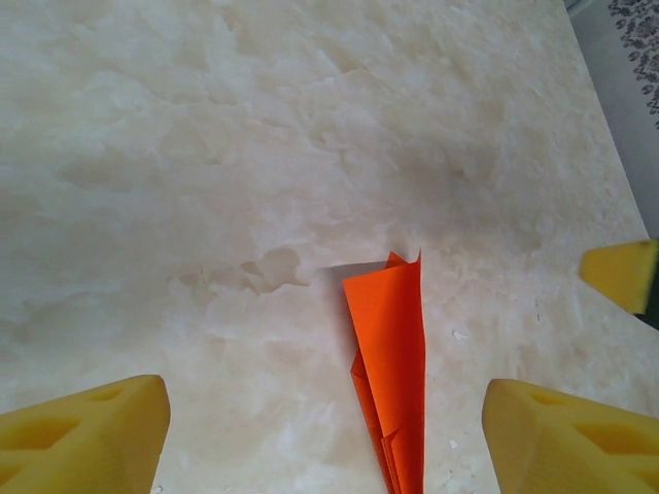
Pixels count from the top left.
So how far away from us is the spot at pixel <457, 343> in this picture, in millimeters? In this image, the depth of the spot at pixel <457, 343> is roughly 315 millimeters.
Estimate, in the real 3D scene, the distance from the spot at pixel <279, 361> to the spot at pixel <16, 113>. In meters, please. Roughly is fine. The Euclidean distance from the spot at pixel <279, 361> to the spot at pixel <16, 113> measures 0.19 meters.
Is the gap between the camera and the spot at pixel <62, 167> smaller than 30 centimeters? Yes
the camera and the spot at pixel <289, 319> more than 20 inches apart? No
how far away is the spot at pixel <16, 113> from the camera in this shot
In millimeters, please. Relative to the camera, the spot at pixel <16, 113> sits at a depth of 201 millimeters.
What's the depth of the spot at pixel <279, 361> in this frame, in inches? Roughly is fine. The distance from the camera to the spot at pixel <279, 361> is 9 inches.
